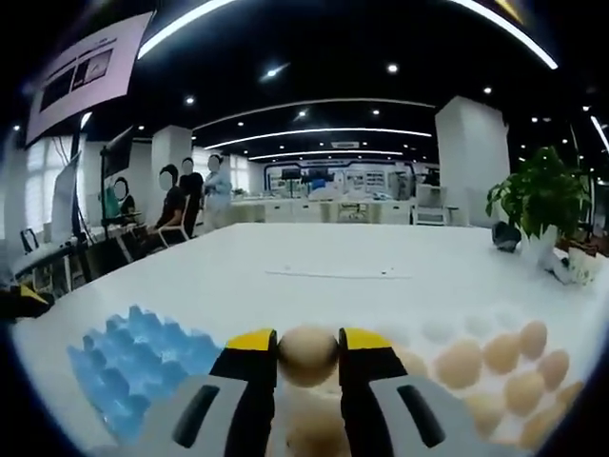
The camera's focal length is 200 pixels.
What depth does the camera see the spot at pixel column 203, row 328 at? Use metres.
0.221 m.

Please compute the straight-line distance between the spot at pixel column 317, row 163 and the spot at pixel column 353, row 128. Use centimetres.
139.1 cm.

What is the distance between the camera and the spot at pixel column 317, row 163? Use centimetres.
521.8 cm.

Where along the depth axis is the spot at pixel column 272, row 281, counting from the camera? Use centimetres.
37.1 cm.

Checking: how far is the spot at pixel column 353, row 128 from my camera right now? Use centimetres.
441.8 cm.

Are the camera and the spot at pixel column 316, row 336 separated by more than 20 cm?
No.

